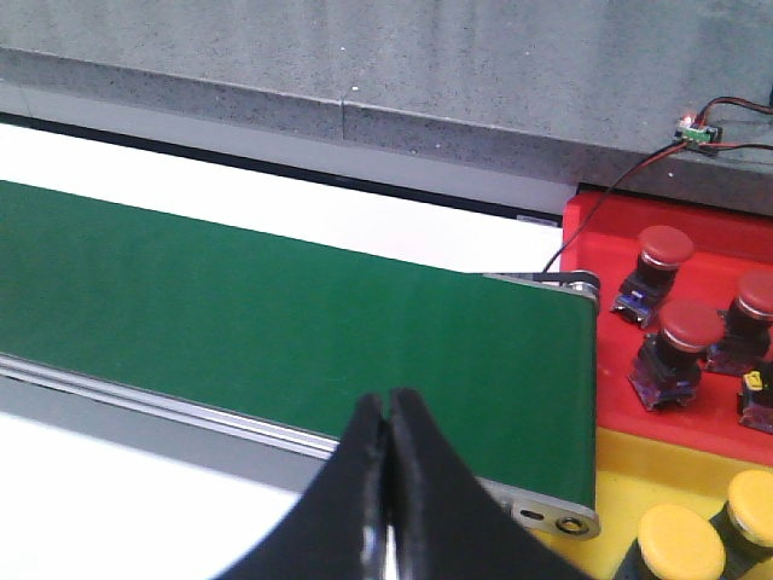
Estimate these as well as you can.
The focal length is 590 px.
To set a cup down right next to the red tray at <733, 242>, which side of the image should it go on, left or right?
Right
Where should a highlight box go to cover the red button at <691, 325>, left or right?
Right
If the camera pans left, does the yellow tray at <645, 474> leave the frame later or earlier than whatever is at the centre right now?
Earlier
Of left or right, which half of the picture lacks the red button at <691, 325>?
Left
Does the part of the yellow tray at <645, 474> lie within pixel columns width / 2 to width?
Yes
